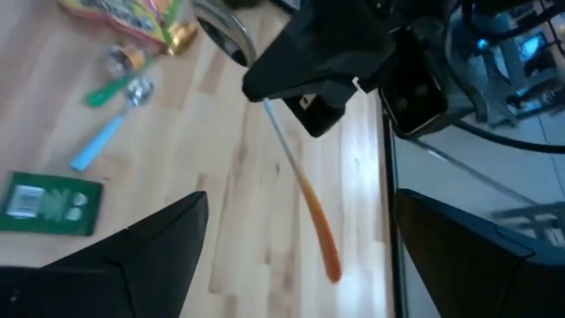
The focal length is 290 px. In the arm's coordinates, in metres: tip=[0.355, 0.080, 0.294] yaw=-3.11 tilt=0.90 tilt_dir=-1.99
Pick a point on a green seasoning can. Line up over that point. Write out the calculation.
Green seasoning can: at (49, 203)
Where the gripper would land: (171, 260)
Offset right in the image ≈ -0.131 m
Offset up in the image ≈ 0.046 m
Image right, in the arm's axes = (cos(yaw), sin(yaw)) = (cos(-3.11), sin(-3.11)) = (-1.000, -0.032)
Image up, in the arm's axes = (-sin(yaw), cos(yaw)) = (0.032, -1.000)
Move = offset right · image right + offset up · image up = -0.131 · (-1.000, -0.032) + 0.046 · (0.032, -1.000) = (0.132, -0.042) m
New position = tip + move = (0.355, 0.080) + (0.132, -0.042) = (0.487, 0.038) m
Length of the move = √(0.132² + (-0.042)²) = 0.139 m
Lined up before moving (within 0.02 m)? 0.139 ≥ 0.02, so no
